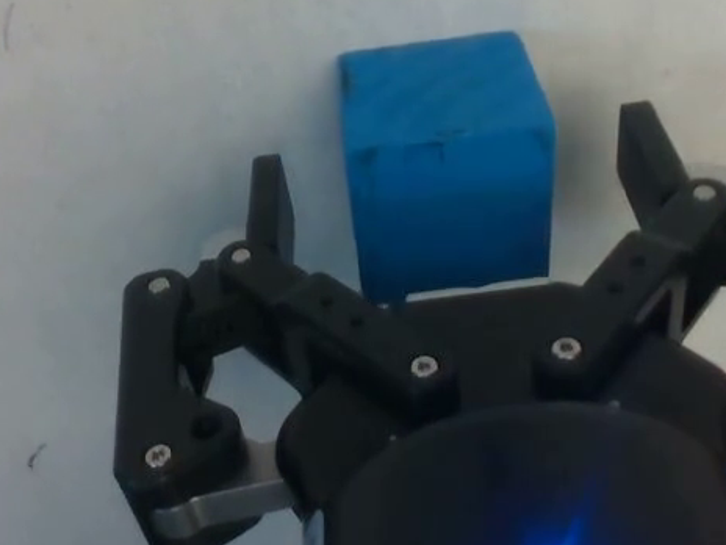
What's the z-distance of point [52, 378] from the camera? Somewhere near 32.6 cm.
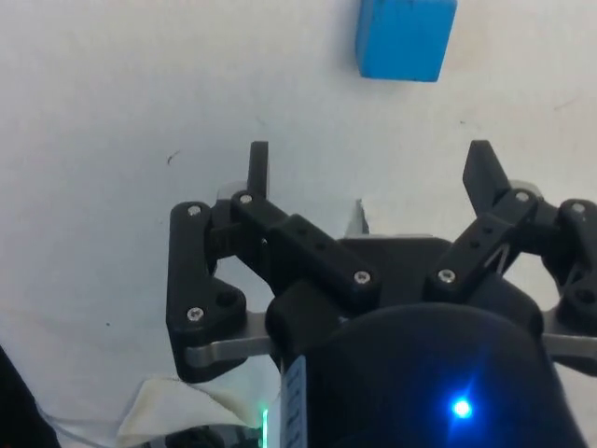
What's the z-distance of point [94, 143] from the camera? Somewhere near 44.1 cm.
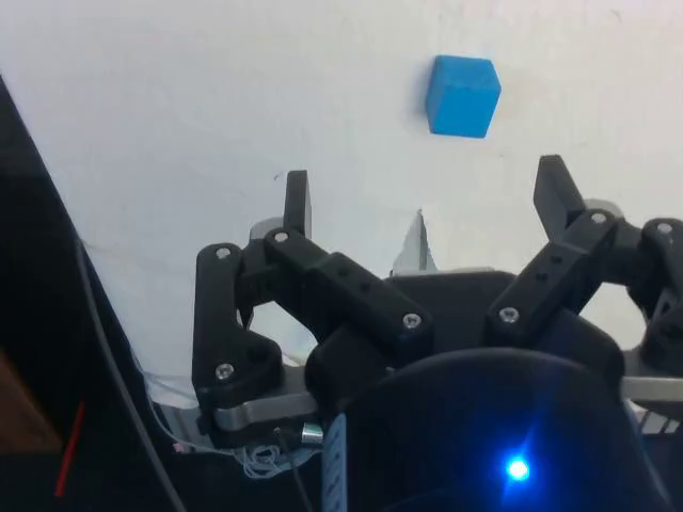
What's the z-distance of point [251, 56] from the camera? Somewhere near 56.5 cm.
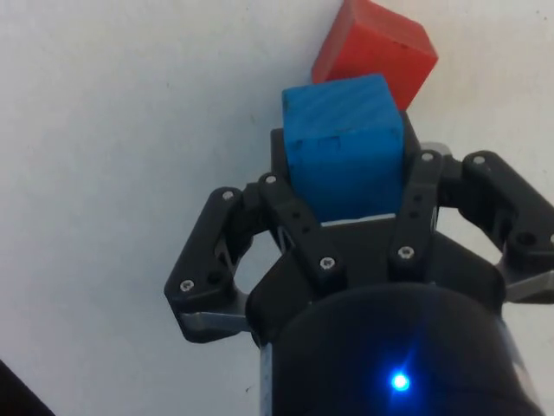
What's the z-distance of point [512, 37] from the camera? Somewhere near 31.3 cm.
